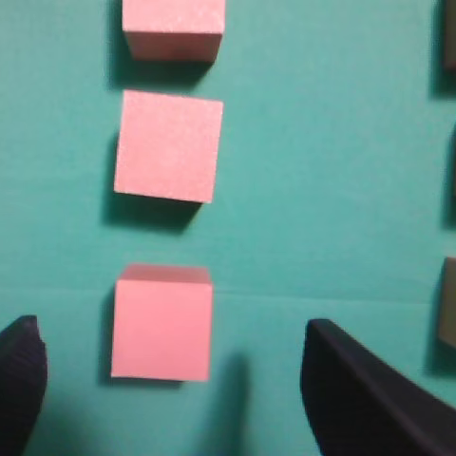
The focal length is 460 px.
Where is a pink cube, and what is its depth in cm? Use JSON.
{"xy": [161, 323], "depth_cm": 14.3}
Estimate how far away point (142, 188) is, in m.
0.143
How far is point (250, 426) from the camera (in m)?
0.175
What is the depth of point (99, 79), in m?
0.169
